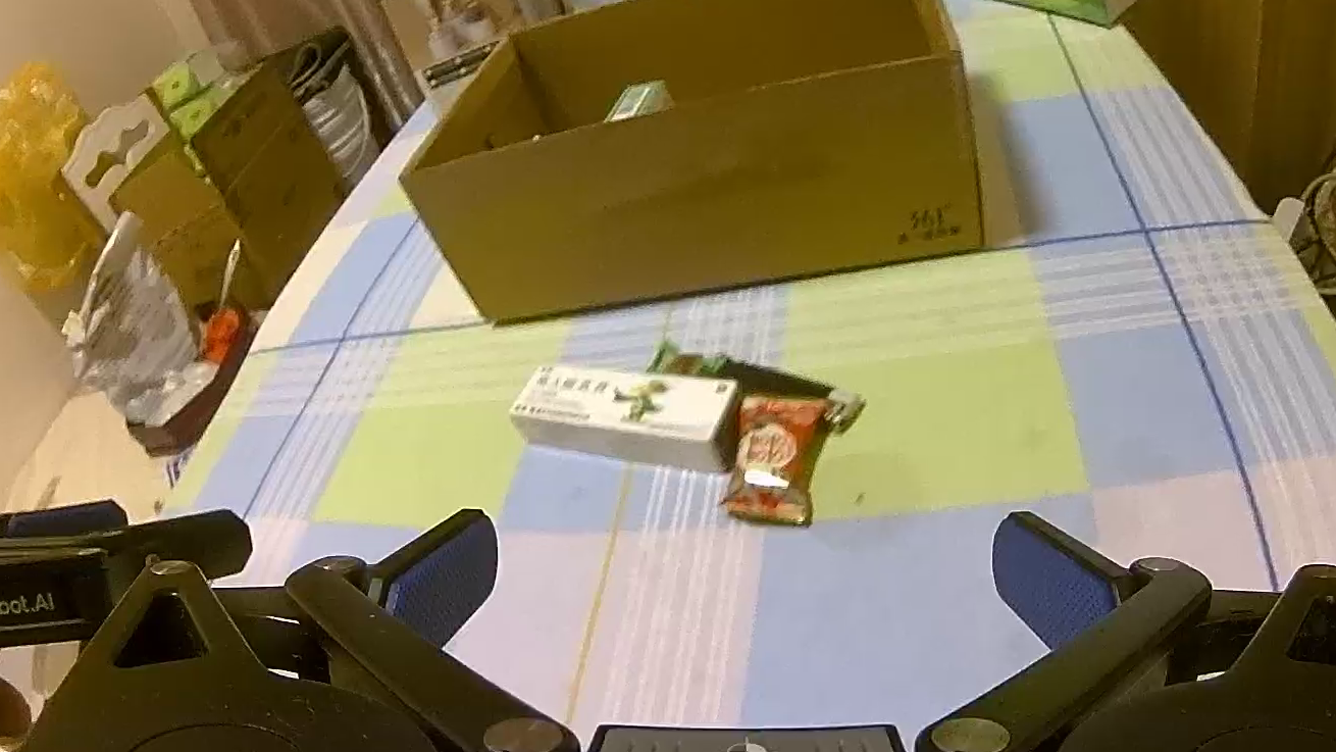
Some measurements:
I want to know how far the red snack packet near (x=784, y=432) is from the cardboard box near (x=812, y=142). A rough figure will do. Answer in a sentence.
Answer: distance from the red snack packet near (x=784, y=432) to the cardboard box near (x=812, y=142) is roughly 150 mm
How wide do my fingers need to spread to hold the red snack packet near (x=784, y=432)? A rough figure will do. Answer in a sentence.
Answer: The red snack packet near (x=784, y=432) has a width of 36 mm.
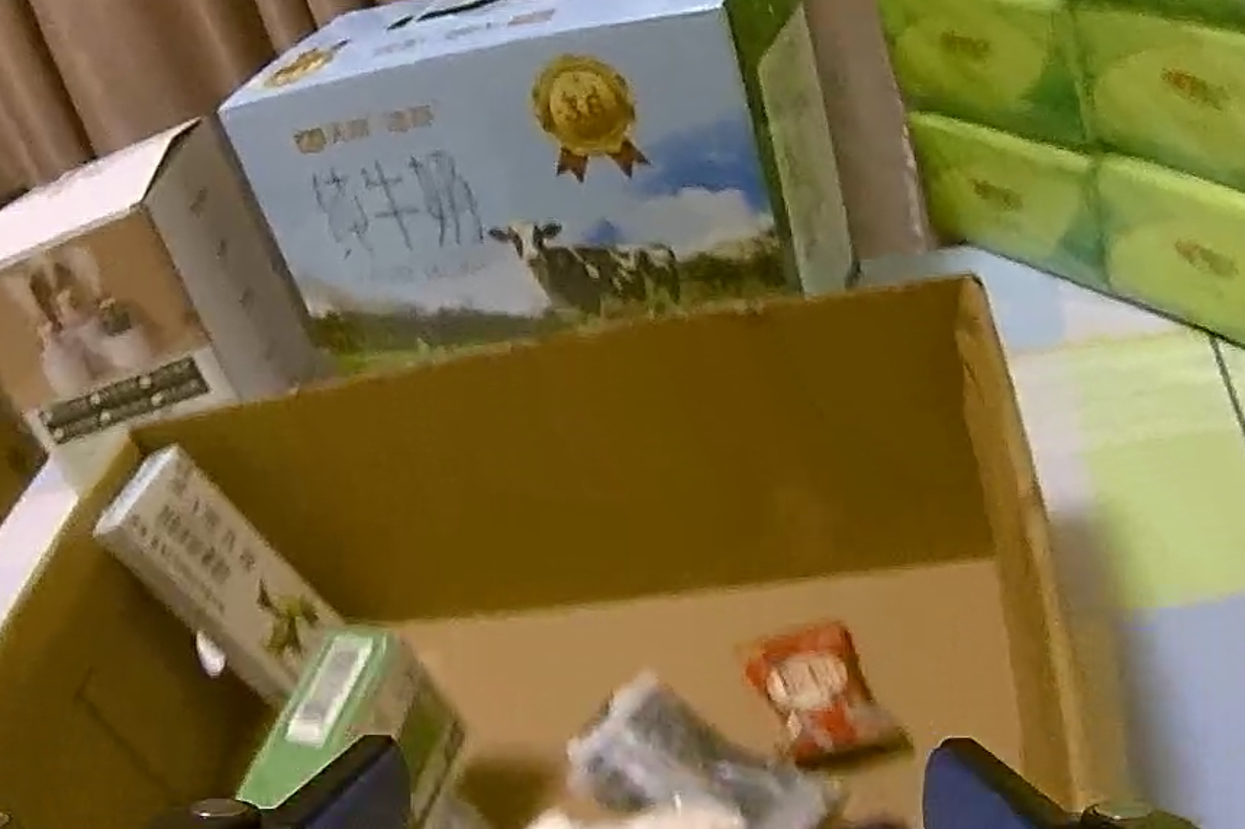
I want to know how far the cardboard box near (x=126, y=289) is from the red snack packet near (x=810, y=674). A rough figure will do. Answer in a sentence.
Answer: distance from the cardboard box near (x=126, y=289) to the red snack packet near (x=810, y=674) is roughly 386 mm
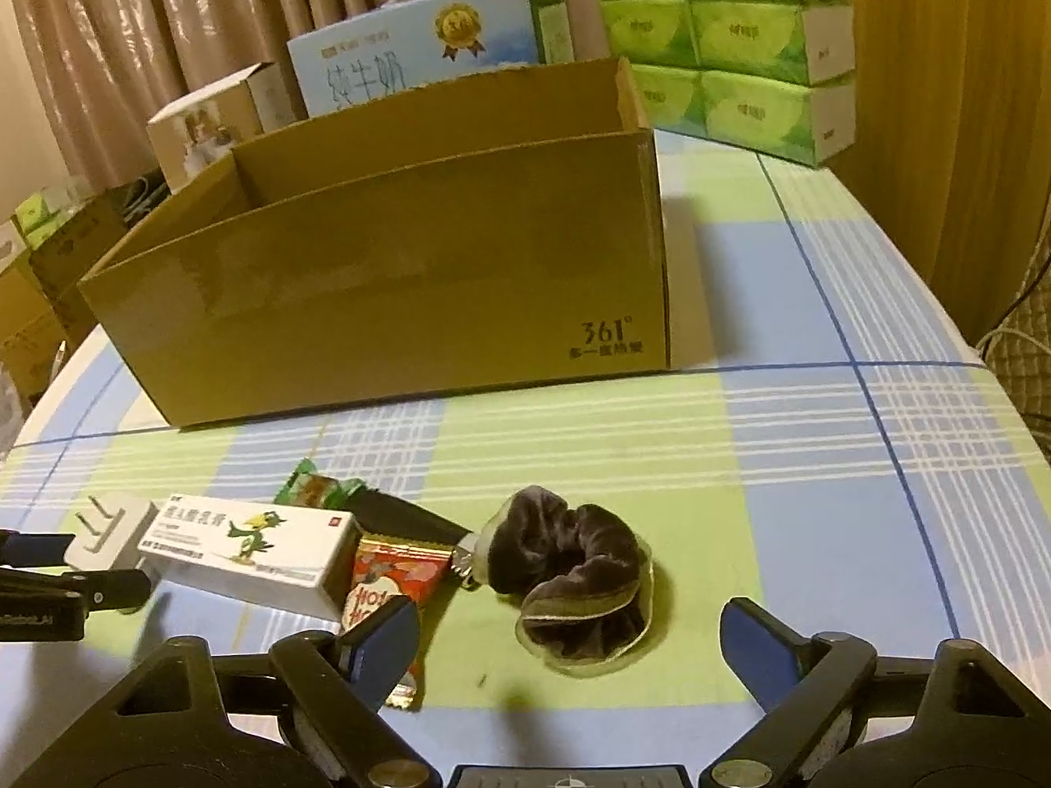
I want to know how far the snack packet near (x=390, y=568) is from the velvety dark cloth scrunchie near (x=581, y=572). A rough figure will do. Answer in a sentence.
Answer: distance from the snack packet near (x=390, y=568) to the velvety dark cloth scrunchie near (x=581, y=572) is roughly 81 mm
